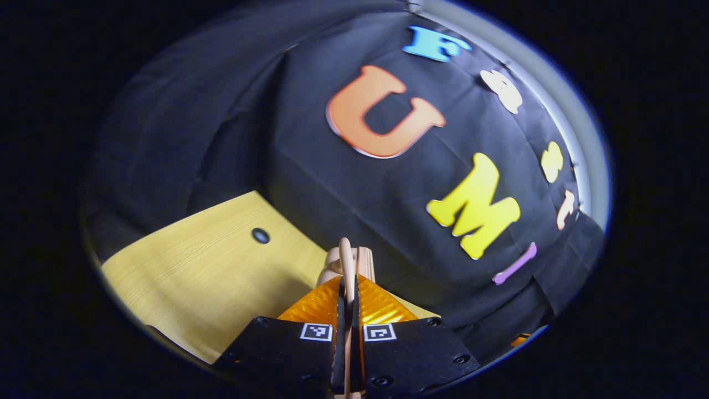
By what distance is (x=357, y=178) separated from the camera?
1.530 feet

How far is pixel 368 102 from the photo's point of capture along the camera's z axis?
0.402 m

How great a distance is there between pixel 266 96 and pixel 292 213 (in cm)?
41.9

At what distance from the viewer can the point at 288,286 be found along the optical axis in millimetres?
313

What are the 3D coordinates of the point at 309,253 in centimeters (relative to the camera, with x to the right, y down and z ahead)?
(-12.5, 16.5, 46.3)

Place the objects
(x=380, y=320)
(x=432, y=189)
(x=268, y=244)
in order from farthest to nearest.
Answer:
(x=432, y=189), (x=268, y=244), (x=380, y=320)

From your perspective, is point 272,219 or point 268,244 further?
point 272,219

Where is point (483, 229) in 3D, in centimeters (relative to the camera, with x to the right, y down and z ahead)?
(44.5, 10.7, 47.9)

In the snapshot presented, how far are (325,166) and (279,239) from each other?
0.828 ft

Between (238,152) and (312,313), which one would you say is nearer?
(312,313)

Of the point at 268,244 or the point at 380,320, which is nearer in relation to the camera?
the point at 380,320

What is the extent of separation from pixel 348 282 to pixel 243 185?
56.2 cm

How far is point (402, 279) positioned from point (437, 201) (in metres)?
0.340

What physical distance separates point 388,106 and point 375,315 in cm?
49.5

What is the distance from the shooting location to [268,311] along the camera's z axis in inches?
8.92

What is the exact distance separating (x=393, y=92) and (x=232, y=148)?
0.520 m

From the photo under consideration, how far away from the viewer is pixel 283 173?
0.476 meters

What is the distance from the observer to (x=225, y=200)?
1.767 feet

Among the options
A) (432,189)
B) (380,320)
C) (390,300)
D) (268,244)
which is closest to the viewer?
(380,320)

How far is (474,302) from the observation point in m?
0.615

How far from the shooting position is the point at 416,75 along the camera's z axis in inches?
14.35

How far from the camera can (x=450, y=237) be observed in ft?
1.627

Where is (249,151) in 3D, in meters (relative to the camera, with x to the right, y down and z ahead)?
(-0.323, -0.178, 0.456)
